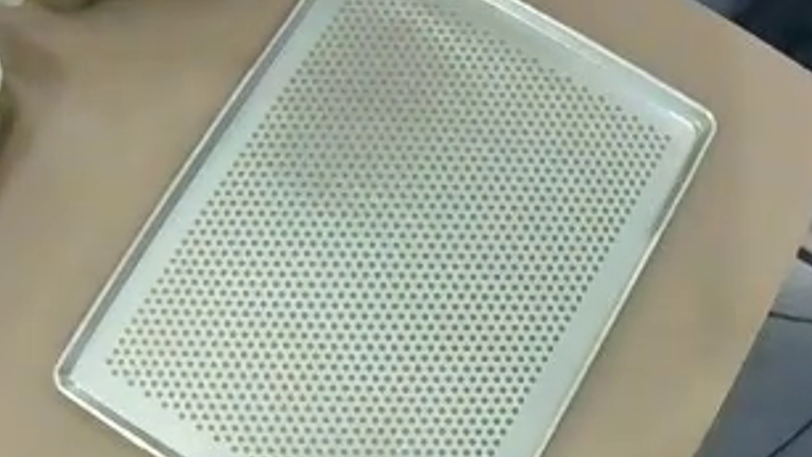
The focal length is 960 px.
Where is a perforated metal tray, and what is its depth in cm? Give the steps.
Position in the image: (353, 318)
Edge pixels: (198, 145), (581, 375)
Size in the image = sqrt((581 - 198)^2 + (375 - 145)^2) = 447 px
Real size ≈ 30.9 cm
Depth = focal length * real size / size in the image = 960 * 30.9 / 447 = 66.4 cm
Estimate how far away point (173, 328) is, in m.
0.633
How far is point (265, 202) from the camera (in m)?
0.653
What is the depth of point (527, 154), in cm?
67.2
